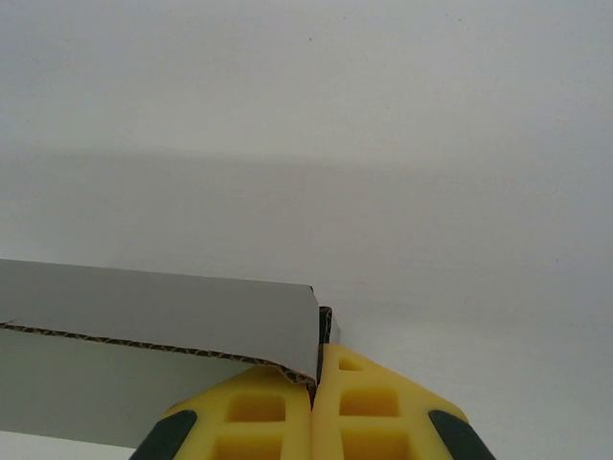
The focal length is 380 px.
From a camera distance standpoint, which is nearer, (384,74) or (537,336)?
(537,336)

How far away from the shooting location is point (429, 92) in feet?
0.77

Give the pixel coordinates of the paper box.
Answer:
(144,315)

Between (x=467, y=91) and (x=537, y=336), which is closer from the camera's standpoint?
(x=537, y=336)

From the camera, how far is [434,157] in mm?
222

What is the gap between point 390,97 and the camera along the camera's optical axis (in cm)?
23.6

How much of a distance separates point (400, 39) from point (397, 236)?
0.441ft

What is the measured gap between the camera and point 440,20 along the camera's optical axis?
247 mm

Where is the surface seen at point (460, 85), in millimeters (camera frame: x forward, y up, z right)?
(233, 90, 95)

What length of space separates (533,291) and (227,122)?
205mm

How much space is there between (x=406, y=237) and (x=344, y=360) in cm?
13.7

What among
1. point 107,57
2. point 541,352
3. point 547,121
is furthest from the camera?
point 107,57

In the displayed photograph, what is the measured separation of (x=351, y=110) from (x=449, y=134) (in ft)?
0.20

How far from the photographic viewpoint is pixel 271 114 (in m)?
0.24

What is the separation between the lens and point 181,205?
0.23m

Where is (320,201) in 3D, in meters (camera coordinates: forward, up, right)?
(0.221, 0.016, 0.007)

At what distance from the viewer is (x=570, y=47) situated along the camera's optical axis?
233 mm

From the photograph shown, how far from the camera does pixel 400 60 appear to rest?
9.53 inches
